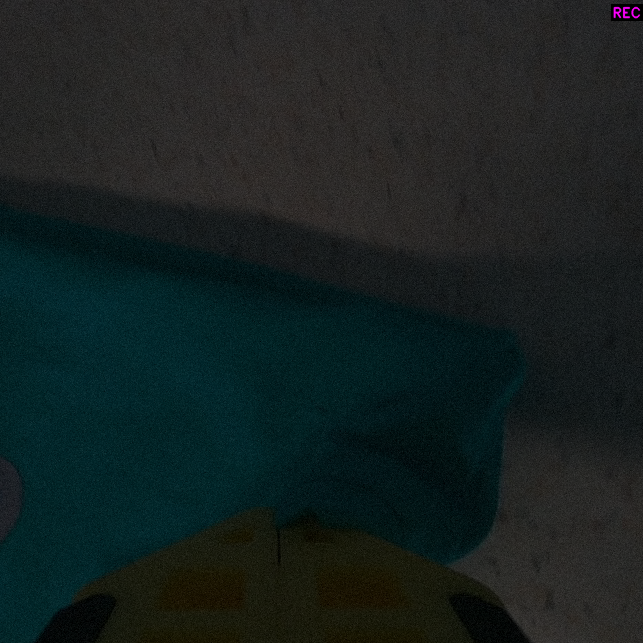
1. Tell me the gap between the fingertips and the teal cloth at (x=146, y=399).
About 88 millimetres straight-line.
